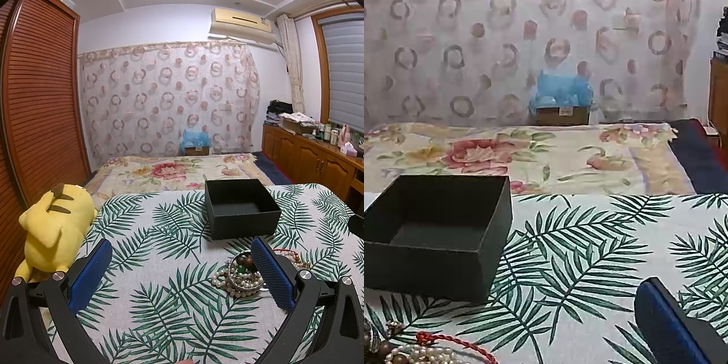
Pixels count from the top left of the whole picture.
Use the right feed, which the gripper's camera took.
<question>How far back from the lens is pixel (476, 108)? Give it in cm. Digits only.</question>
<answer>220.6</answer>
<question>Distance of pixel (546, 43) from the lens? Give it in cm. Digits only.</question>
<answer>205.9</answer>
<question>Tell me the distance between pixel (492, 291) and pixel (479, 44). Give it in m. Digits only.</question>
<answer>2.001</answer>
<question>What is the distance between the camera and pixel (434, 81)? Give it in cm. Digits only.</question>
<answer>212.5</answer>
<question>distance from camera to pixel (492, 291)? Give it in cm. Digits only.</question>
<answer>29.8</answer>
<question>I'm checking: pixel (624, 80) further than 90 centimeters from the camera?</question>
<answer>yes</answer>
